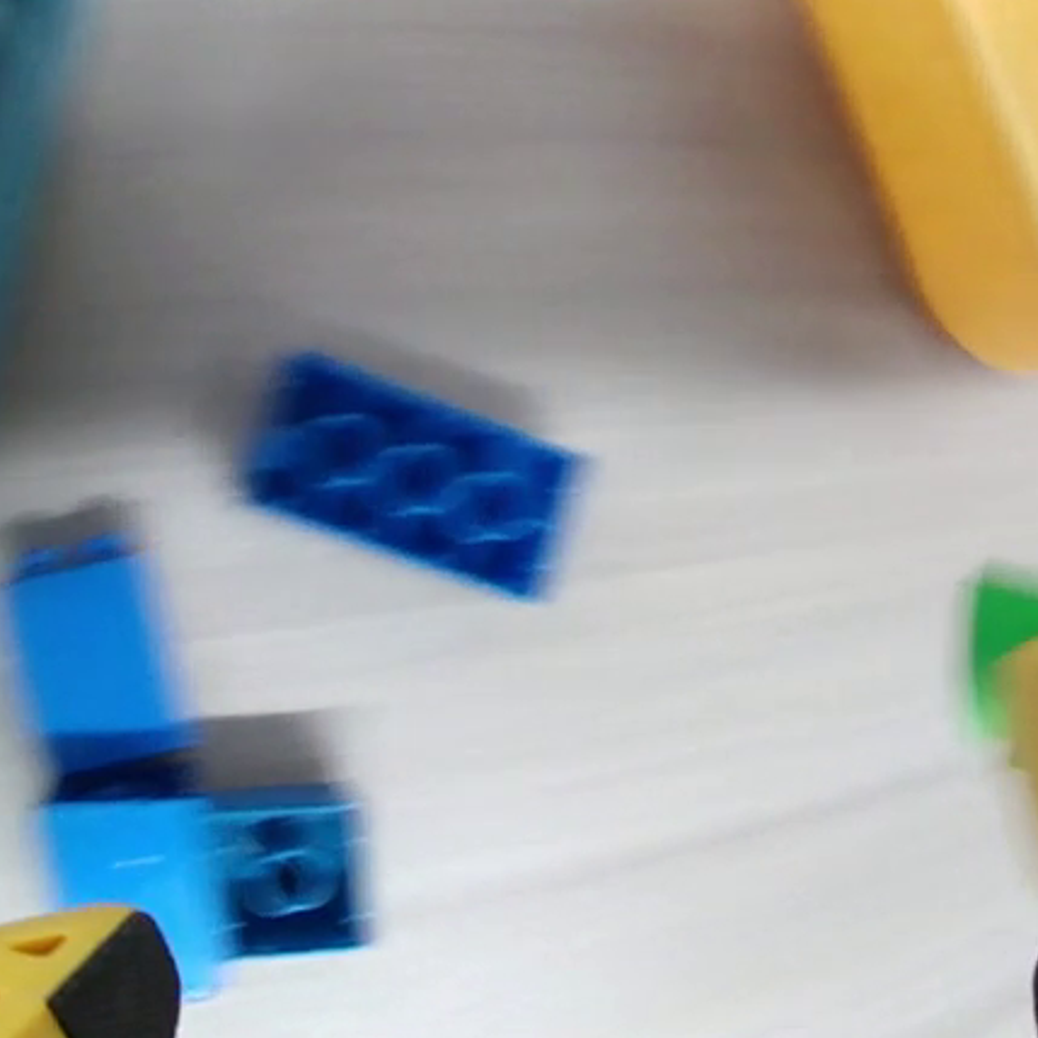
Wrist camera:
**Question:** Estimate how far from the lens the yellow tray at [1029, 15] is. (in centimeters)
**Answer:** 29.7cm

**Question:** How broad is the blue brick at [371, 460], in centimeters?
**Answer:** 3.0cm

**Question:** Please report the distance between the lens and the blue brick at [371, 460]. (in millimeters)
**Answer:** 192mm

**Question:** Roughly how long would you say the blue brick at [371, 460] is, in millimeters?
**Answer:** 63mm

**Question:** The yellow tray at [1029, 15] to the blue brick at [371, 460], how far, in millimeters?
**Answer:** 276mm

